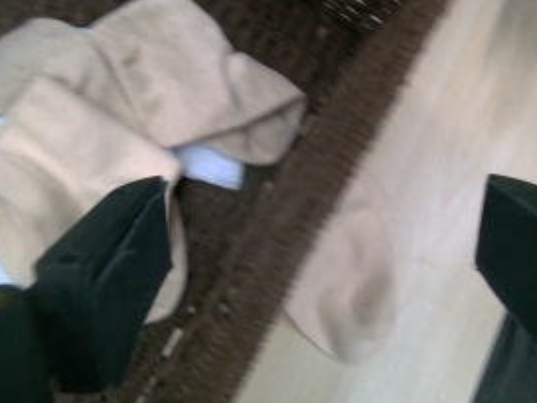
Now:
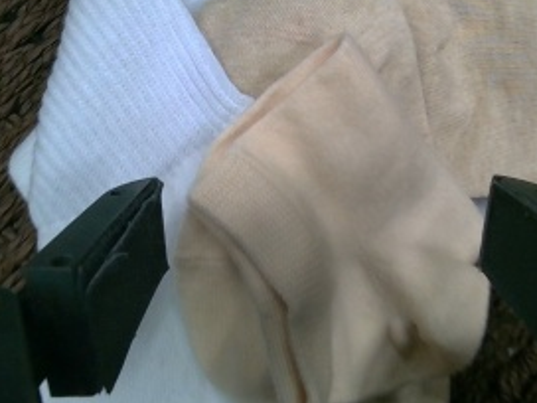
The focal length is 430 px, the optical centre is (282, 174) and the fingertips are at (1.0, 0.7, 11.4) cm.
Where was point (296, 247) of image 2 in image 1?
[39, 196]
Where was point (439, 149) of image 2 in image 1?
[142, 123]
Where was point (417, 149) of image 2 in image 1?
[106, 127]
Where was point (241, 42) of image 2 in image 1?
out of view
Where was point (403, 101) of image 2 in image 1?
[101, 100]
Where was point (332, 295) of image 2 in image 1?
[72, 214]
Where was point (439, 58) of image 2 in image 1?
[129, 68]
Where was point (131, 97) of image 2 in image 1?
out of view
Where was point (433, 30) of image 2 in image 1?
[117, 53]
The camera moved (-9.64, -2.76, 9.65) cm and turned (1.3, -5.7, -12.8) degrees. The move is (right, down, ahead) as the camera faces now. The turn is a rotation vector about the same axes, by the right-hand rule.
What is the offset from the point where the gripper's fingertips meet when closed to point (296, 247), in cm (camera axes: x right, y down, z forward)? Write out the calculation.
Match in image 1: (39, 196)
Lens distortion: small
Corrected for the turn = (39, 196) rotated by (-1.3, 5.7, 12.8) degrees = (92, 157)
Shift in x = 92 − 296 = -204 px
Pixels from centre = 92 − 282 = -190 px
Depth = (focal length × move right − pixels from centre × move ahead) ÷ shift = (430 × (-9.64) − (-190) × 9.65) ÷ (-204) = (-4145.2 − (-1833.5)) ÷ (-204) = -2311.7 ÷ (-204) = 11.3 cm
Right of the camera = (x − centre x) × depth ÷ focal length = (296 − 282) × 11.3 ÷ 430 = 0.4 cm
Down from the camera = (y − centre y) × depth ÷ focal length = (247 − 174) × 11.3 ÷ 430 = 1.9 cm
Offset = (right, down, depth) − fingertips = (0.4, 1.9, 11.3) − (1.0, 0.7, 11.4) = (-0.6, 1.2, -0.1) cm
Between the fingers? maybe
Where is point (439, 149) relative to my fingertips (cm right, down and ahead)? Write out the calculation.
Match in image 1: (142, 123)
Lens distortion: small
Corrected for the turn = (142, 123) rotated by (-1.3, 5.7, 12.8) degrees = (201, 110)
Shift in x = 201 − 439 = -238 px
Pixels from centre = 201 − 282 = -81 px
Depth = (focal length × move right − pixels from centre × move ahead) ÷ shift = (430 × (-9.64) − (-81) × 9.65) ÷ (-238) = (-4145.2 − (-781.65)) ÷ (-238) = -3363.55 ÷ (-238) = 14.1 cm
Right of the camera = (x − centre x) × depth ÷ focal length = (439 − 282) × 14.1 ÷ 430 = 5.1 cm
Down from the camera = (y − centre y) × depth ÷ focal length = (149 − 174) × 14.1 ÷ 430 = -0.8 cm
Offset = (right, down, depth) − fingertips = (5.1, -0.8, 14.1) − (1.0, 0.7, 11.4) = (4.1, -1.5, 2.7) cm
Between the fingers? no
